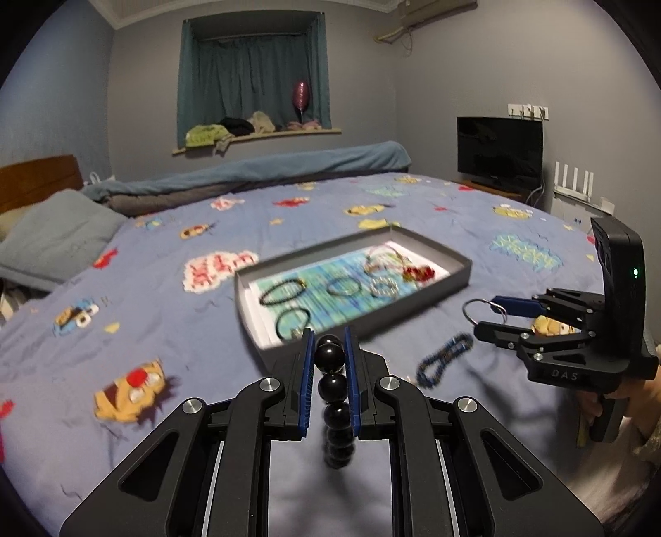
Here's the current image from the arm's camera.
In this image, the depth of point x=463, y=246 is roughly 44.3 cm.
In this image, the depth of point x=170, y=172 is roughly 183.7 cm.
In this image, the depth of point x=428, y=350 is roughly 23.4 cm.
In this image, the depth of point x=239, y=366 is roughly 23.8 cm.
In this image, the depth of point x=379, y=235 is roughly 45.7 cm.
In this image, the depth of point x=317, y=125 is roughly 226.9 cm.
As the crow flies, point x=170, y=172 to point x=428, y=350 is 244.0 cm.
